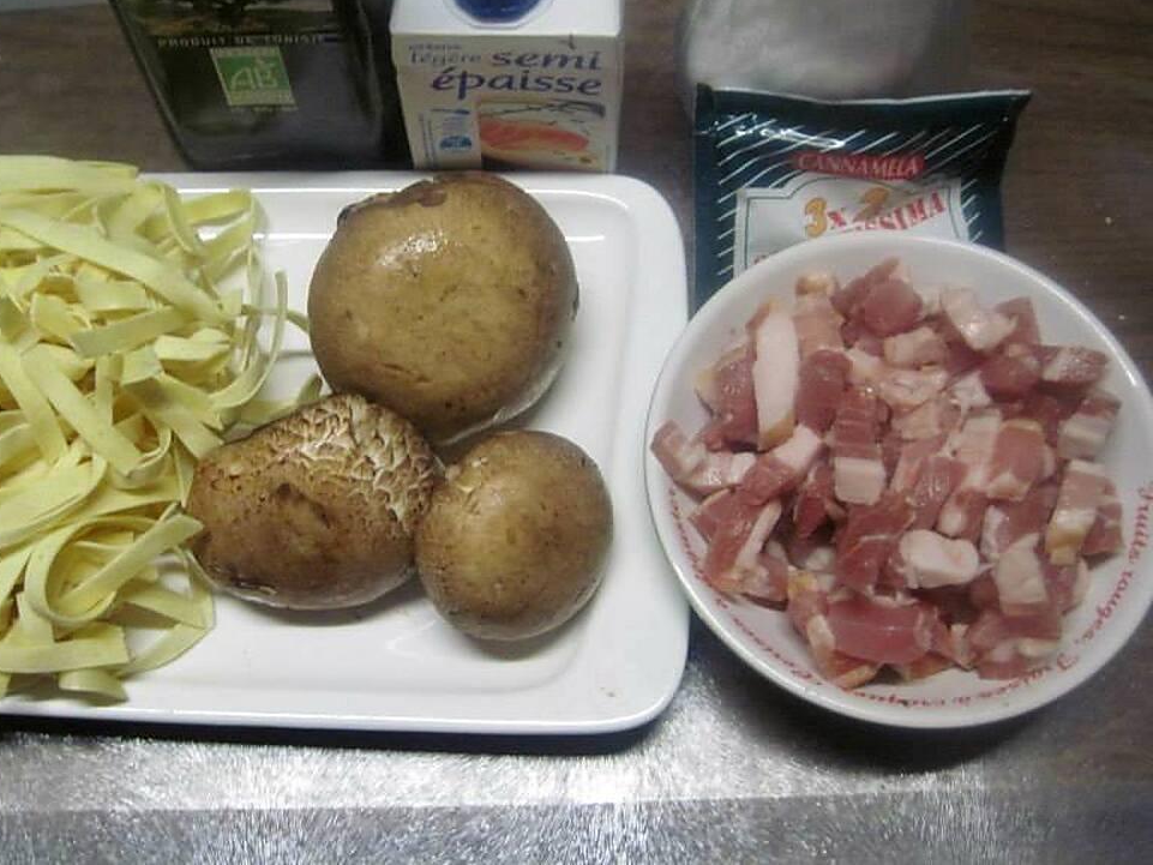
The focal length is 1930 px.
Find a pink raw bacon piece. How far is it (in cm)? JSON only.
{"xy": [774, 373], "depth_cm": 50.3}
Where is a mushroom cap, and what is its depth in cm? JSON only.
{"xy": [443, 302], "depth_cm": 50.6}
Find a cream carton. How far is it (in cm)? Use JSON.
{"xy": [510, 20], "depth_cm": 52.4}
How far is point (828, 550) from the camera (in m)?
0.498
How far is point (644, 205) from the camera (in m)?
0.572
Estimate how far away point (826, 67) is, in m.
0.557
